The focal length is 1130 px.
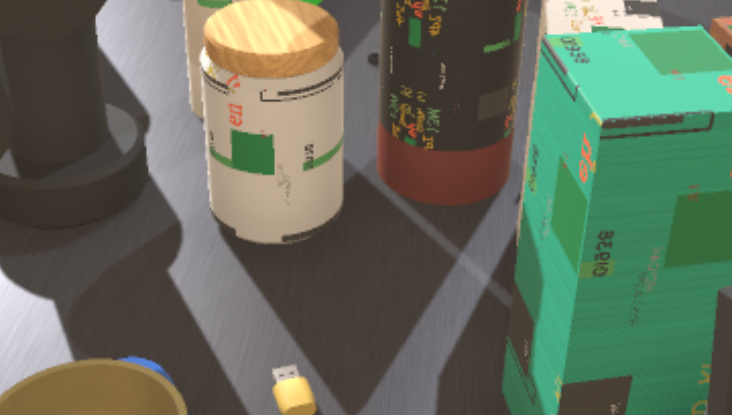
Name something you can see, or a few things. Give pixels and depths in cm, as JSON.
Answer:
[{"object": "USB stick", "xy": [293, 393], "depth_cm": 55.7}]

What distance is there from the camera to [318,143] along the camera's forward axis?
25.01 inches

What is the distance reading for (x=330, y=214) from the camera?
0.673 metres

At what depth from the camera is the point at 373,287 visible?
640mm

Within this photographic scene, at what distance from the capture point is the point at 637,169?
16.38 inches

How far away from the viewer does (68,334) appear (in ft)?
1.988
